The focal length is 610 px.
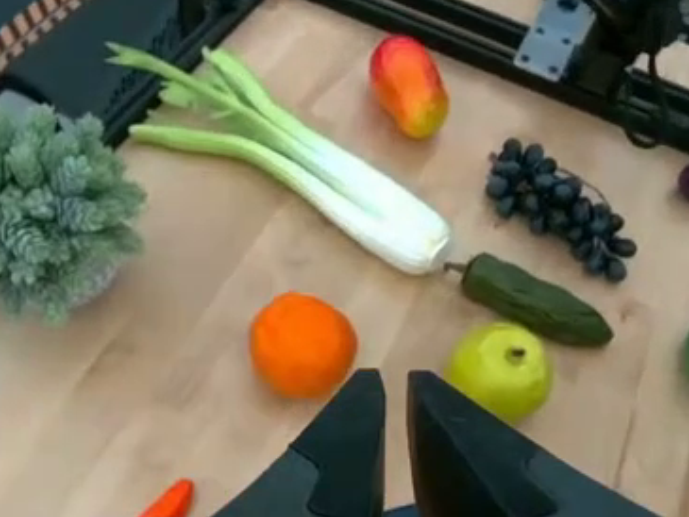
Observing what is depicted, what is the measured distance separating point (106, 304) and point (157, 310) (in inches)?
1.55

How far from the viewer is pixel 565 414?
18.10 inches

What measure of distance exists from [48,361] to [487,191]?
1.287 feet

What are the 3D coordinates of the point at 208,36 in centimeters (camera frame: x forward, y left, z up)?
(63.2, 13.9, 22.5)

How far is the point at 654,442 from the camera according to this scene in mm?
455

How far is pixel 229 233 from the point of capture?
51.8cm

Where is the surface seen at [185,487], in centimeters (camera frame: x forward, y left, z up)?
(39.1, 10.4, -15.0)

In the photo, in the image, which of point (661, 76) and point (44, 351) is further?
point (661, 76)

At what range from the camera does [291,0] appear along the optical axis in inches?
27.59

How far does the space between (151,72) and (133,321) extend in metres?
0.254

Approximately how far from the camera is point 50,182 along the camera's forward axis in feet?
1.247

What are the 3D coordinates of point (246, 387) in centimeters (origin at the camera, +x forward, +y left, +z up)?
(44.5, 7.2, -9.5)

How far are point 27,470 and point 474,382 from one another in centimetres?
30.5

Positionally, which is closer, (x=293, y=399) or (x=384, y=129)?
(x=293, y=399)

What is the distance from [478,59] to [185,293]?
40.5cm

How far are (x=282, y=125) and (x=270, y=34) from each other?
6.59 inches

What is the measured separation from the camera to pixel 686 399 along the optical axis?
1.568 ft

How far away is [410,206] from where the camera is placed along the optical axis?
0.503 metres

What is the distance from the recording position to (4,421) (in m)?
0.411

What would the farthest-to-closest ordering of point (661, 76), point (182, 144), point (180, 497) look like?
point (661, 76) → point (182, 144) → point (180, 497)

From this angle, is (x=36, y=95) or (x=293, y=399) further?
(x=36, y=95)

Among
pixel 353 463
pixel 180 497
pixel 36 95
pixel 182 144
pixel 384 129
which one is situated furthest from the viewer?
pixel 36 95

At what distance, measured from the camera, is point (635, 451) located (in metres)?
0.449
